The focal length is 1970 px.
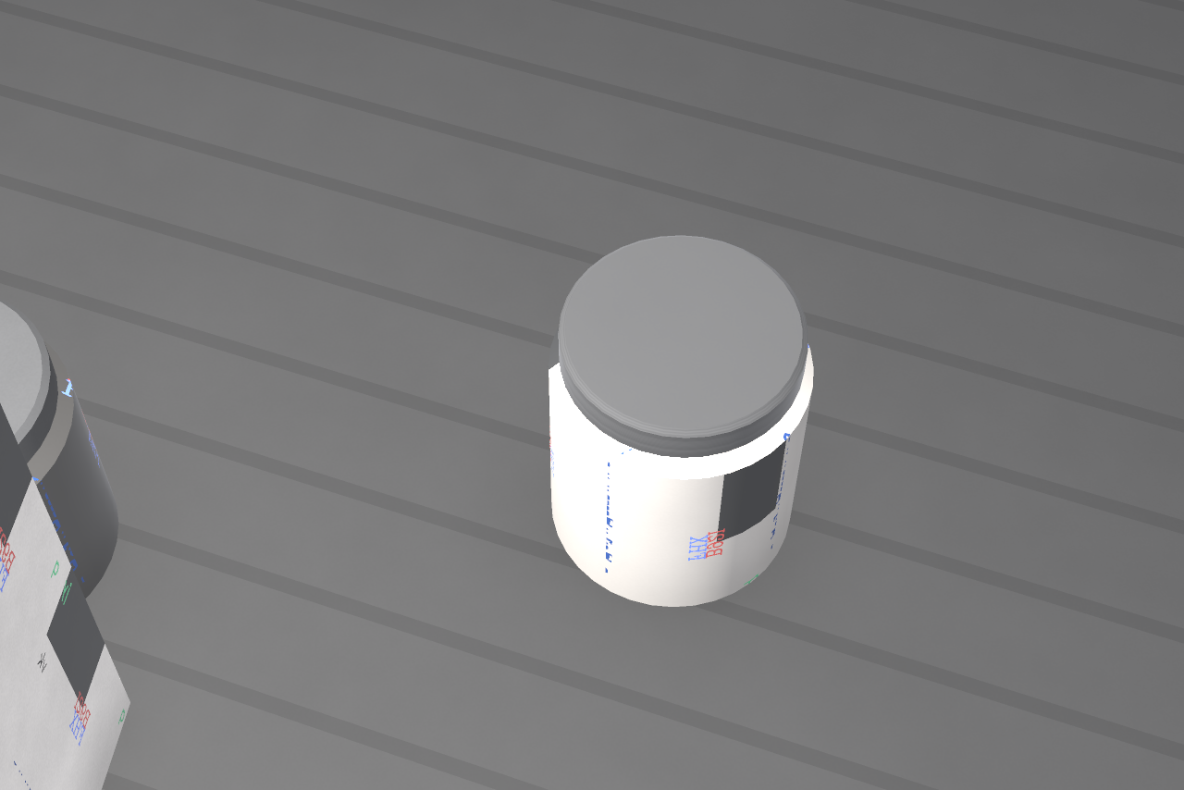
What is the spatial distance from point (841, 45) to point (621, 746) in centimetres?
32.8

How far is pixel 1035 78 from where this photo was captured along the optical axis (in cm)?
80.9

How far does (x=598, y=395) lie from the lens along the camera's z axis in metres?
0.589

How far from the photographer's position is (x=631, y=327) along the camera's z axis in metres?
0.603

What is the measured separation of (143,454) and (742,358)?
23.4 cm

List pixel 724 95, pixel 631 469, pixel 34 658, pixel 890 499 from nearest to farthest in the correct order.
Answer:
pixel 34 658, pixel 631 469, pixel 890 499, pixel 724 95

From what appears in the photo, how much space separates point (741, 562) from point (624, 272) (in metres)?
0.108

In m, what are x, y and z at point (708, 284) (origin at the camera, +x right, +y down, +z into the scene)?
(0.036, -0.034, 0.613)

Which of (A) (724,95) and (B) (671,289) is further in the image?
(A) (724,95)

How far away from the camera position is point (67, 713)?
1.932 ft

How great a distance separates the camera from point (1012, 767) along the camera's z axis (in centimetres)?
63.8

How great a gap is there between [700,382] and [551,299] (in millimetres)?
162

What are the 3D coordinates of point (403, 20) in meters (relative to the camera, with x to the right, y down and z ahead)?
(-0.079, -0.157, 0.825)

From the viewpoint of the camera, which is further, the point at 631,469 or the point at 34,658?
the point at 631,469

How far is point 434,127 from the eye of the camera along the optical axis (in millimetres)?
792

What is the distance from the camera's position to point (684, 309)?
1.993 ft

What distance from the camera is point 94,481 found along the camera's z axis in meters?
0.646
